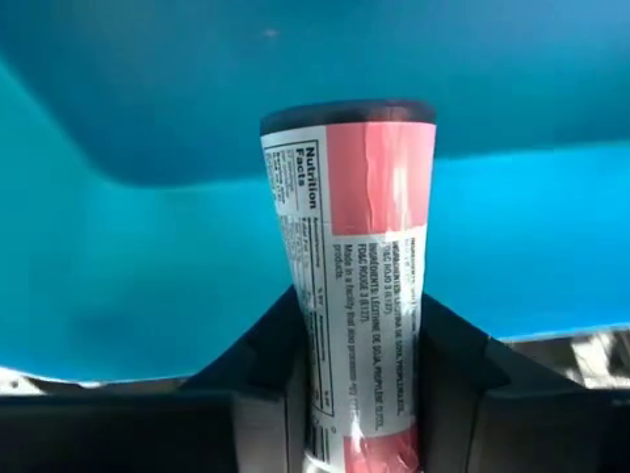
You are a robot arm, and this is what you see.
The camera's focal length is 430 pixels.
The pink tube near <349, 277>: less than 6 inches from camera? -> Yes.
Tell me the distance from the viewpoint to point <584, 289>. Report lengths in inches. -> 5.5 inches.
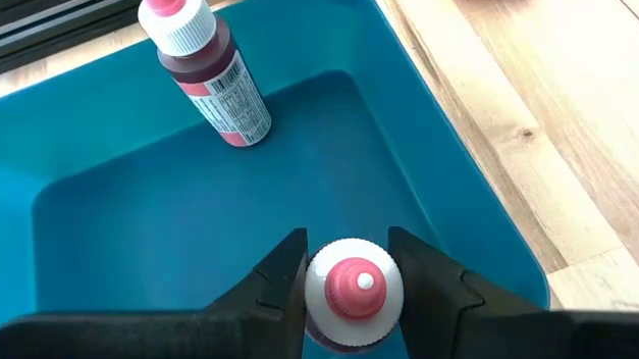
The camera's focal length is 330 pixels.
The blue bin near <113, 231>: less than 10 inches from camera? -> Yes.
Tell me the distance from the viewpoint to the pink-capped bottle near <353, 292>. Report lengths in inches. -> 3.0 inches.
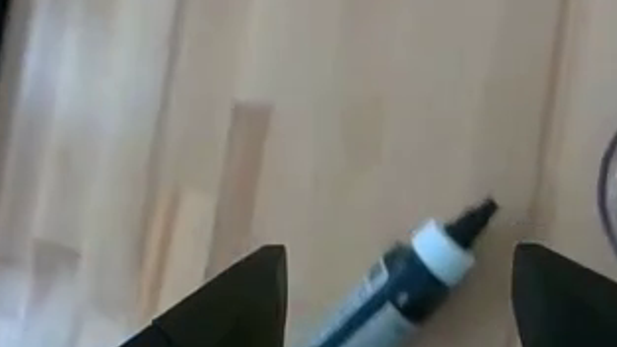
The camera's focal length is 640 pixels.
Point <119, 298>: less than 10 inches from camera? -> No.
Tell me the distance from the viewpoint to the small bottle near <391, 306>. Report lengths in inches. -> 10.8 inches.
